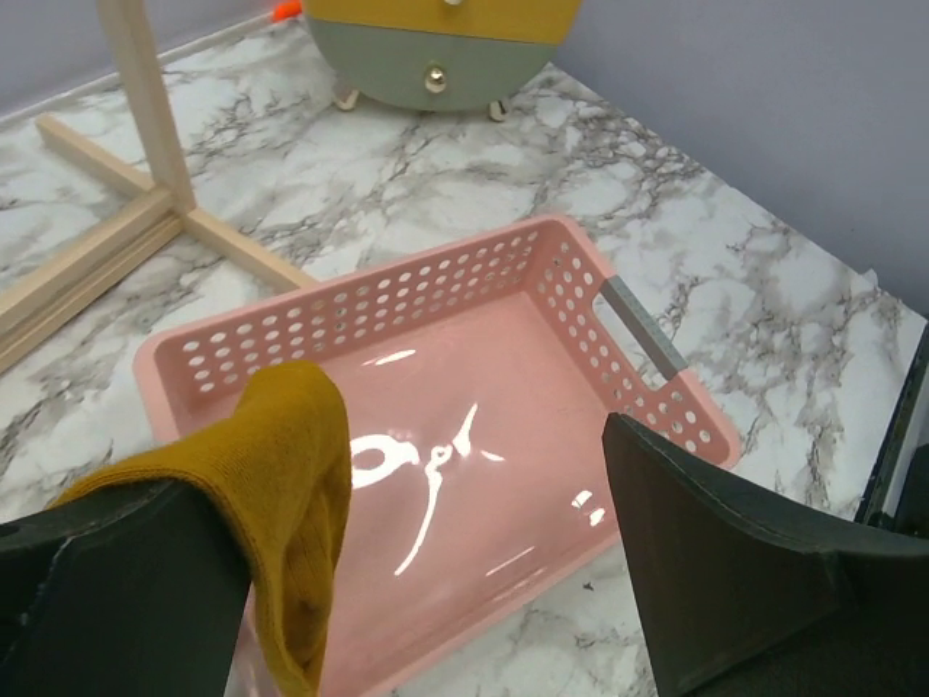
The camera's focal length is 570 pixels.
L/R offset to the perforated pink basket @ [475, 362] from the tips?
right by 11 millimetres

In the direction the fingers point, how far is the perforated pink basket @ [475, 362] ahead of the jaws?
approx. 190 millimetres

